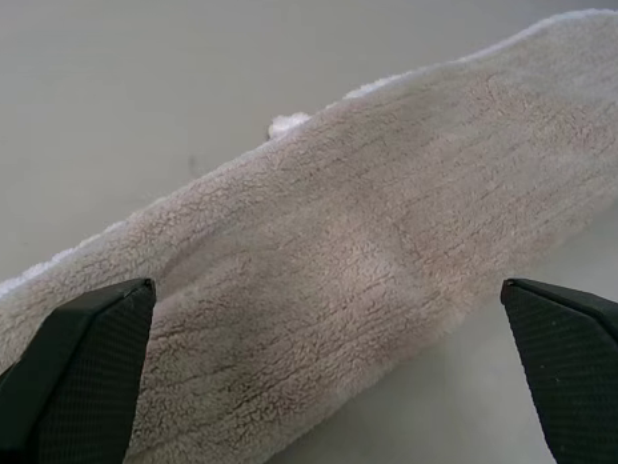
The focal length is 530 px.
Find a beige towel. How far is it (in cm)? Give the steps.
Position in the image: (336, 247)
Edges: (210, 174), (332, 411)
Size in the image = sqrt((332 - 210)^2 + (411 - 174)^2) = 267 px
True size: about 7.2 cm
Distance = focal length * true size / size in the image = 530 * 7.2 / 267 = 14.3 cm
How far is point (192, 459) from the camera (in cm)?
10.9
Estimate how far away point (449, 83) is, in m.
0.18
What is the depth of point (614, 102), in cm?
18.7
